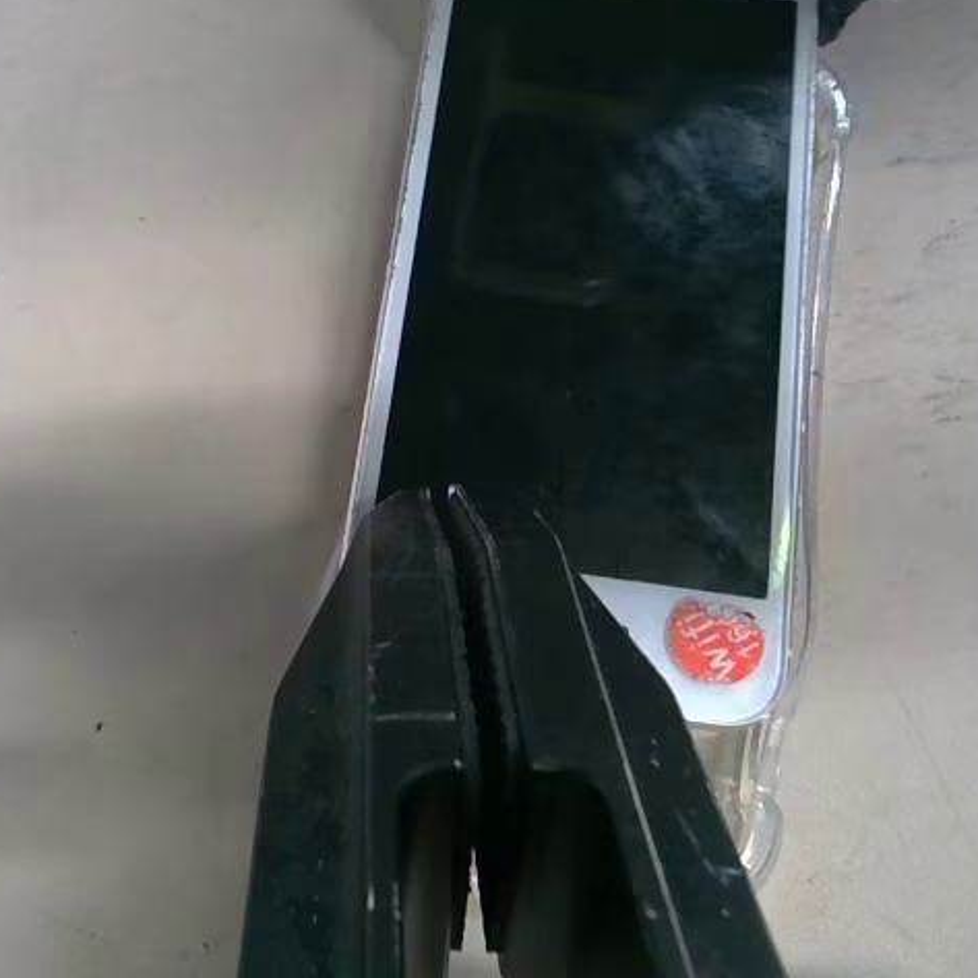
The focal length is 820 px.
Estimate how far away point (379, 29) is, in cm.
13.7
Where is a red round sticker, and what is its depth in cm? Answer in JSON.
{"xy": [714, 642], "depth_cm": 9.6}
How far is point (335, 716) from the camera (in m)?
0.061
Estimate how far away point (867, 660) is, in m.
0.102
